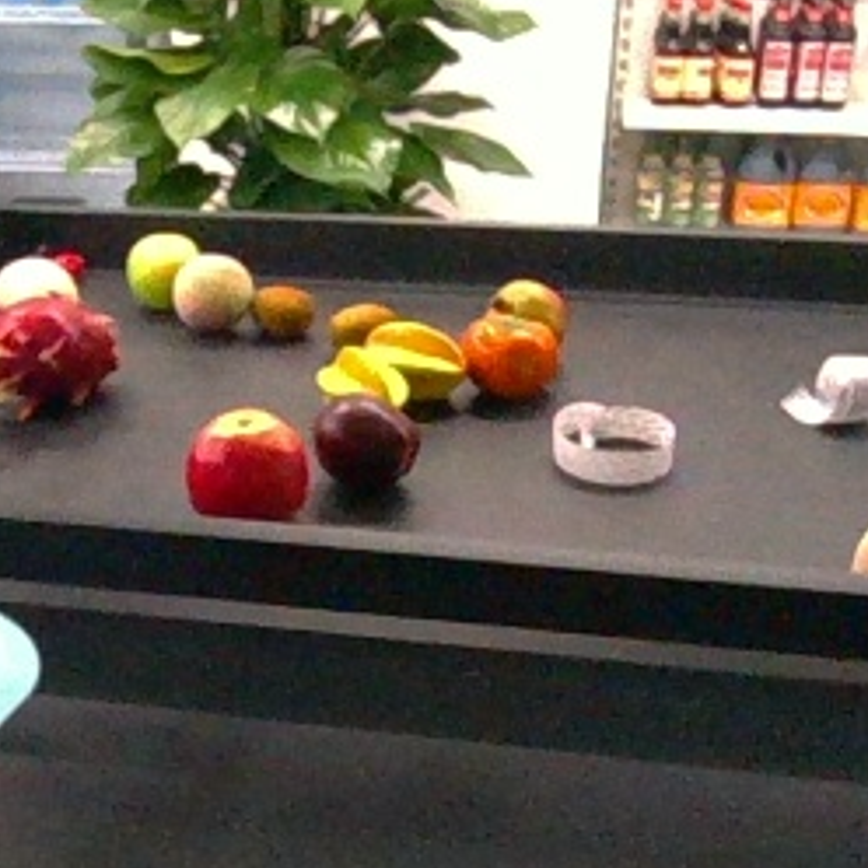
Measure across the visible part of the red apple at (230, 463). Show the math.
True size ≈ 9.1 cm
Edges: (187, 463), (306, 463)
Apparent size = 306 − 187 = 119 px
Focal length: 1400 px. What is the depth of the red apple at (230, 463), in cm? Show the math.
Depth = focal length × true size ÷ apparent size = 1400 × 9.1 ÷ 119 = 107.1 cm
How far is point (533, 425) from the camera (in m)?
1.231
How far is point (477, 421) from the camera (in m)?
1.242
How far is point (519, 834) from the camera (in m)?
0.771
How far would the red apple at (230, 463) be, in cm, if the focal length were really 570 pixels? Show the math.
Depth = focal length × true size ÷ apparent size = 570 × 9.1 ÷ 119 = 43.6 cm
